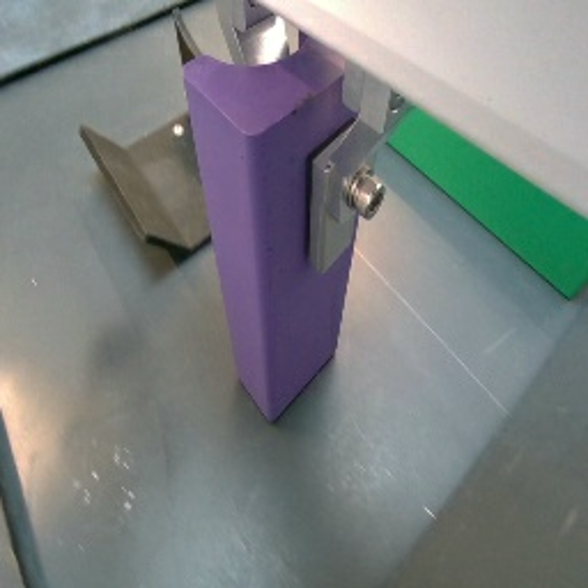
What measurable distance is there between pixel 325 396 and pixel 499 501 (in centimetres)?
9.9

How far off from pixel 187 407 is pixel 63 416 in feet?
0.251

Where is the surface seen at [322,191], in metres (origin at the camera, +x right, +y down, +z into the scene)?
(0.013, -0.028, 0.129)

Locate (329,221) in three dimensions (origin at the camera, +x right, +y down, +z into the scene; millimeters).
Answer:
(17, -21, 140)

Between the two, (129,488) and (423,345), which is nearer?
(129,488)

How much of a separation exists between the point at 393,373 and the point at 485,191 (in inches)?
5.28

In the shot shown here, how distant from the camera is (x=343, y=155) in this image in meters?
0.123

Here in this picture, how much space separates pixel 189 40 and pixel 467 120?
0.953ft

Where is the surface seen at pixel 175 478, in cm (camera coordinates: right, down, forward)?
(-6.3, 7.9, 20.2)

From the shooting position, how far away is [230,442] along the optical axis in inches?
8.33

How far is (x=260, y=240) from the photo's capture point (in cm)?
13.2

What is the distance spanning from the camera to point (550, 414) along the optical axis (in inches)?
7.58

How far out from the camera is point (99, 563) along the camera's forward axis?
0.604 ft

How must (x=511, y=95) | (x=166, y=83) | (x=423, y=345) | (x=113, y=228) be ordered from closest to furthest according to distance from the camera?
(x=511, y=95) → (x=423, y=345) → (x=113, y=228) → (x=166, y=83)

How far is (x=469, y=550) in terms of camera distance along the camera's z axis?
0.531 feet

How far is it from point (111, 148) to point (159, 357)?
0.499 feet

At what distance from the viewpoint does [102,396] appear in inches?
8.87

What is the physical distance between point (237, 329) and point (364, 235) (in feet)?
0.440

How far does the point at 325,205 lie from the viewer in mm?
132

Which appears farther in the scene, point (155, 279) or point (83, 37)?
point (83, 37)

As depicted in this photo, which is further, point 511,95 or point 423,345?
point 423,345

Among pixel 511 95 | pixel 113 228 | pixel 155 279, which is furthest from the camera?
pixel 113 228

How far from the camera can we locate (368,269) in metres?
0.267
